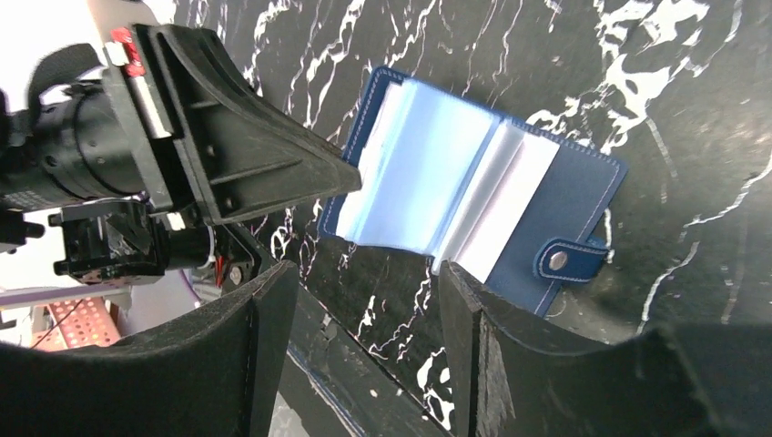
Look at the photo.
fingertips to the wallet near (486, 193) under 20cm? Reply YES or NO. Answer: YES
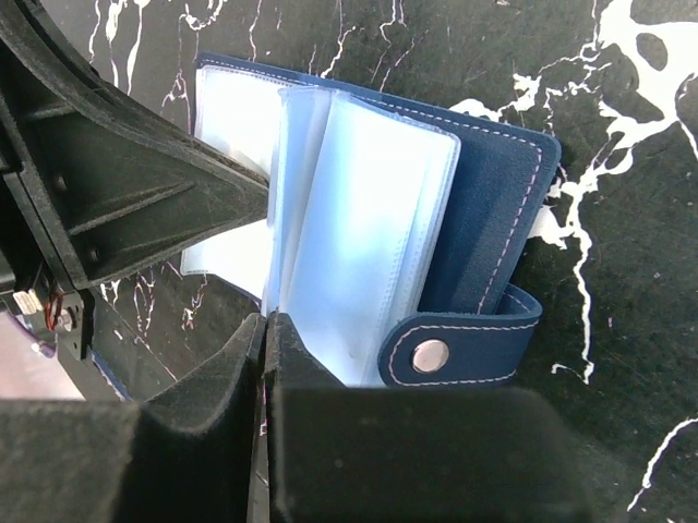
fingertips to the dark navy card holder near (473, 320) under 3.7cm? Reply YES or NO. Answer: NO
